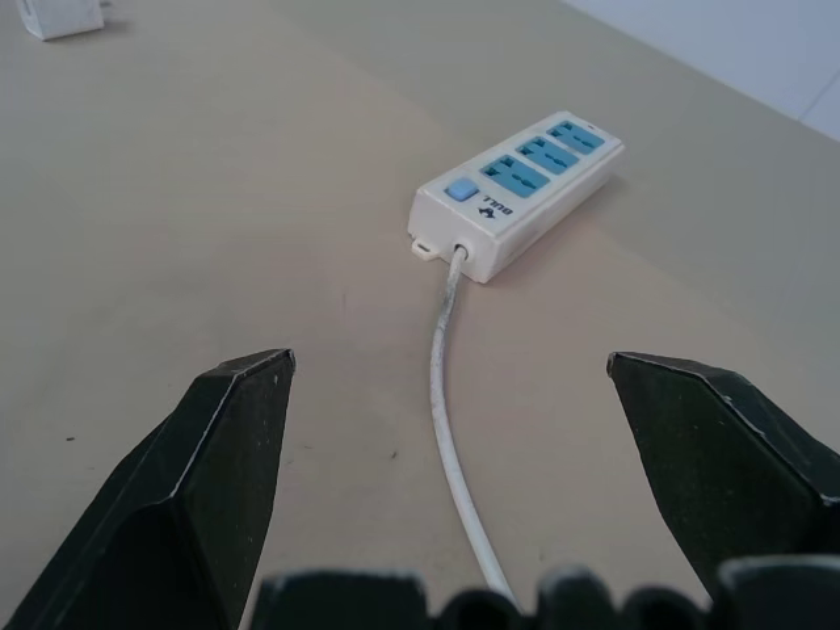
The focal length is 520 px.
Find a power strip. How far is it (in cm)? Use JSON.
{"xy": [494, 204], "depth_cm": 27.5}
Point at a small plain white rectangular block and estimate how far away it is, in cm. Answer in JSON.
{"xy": [45, 26], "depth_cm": 35.3}
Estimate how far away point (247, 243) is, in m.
0.271
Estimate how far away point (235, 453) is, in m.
0.072
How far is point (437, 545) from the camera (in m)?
0.190
